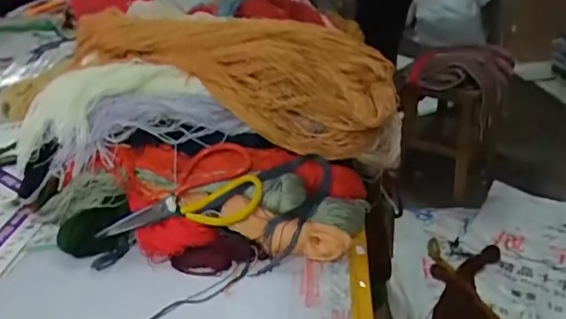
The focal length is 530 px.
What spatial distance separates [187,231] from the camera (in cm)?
64.0

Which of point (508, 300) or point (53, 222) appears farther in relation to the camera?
point (508, 300)

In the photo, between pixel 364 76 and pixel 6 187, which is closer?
pixel 364 76

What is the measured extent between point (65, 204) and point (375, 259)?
582 millimetres

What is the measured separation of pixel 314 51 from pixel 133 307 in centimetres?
37.1

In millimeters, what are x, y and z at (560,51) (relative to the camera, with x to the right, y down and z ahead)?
(1247, -486, 2366)

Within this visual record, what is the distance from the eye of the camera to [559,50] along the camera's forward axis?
7.737ft

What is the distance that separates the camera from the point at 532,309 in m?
1.321

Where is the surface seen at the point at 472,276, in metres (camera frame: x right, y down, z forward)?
(0.517, 0.319, 1.438)

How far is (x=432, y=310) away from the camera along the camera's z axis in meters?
1.350

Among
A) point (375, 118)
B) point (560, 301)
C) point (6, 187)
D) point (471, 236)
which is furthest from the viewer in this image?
point (471, 236)

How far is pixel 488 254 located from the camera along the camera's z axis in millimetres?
1526

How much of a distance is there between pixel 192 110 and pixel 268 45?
129mm

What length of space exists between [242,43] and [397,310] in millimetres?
911

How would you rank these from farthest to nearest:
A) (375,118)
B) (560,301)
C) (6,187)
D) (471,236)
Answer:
(471,236), (560,301), (6,187), (375,118)

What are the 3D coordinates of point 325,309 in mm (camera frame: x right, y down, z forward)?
(45, 160, 561)

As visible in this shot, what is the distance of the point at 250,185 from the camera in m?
0.658

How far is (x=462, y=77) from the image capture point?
166.4 centimetres

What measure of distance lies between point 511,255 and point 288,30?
113.9cm

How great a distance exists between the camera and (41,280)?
61.5cm

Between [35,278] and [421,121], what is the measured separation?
1760 millimetres

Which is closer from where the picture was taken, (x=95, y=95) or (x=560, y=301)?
(x=95, y=95)

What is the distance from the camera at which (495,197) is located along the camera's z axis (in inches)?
72.32
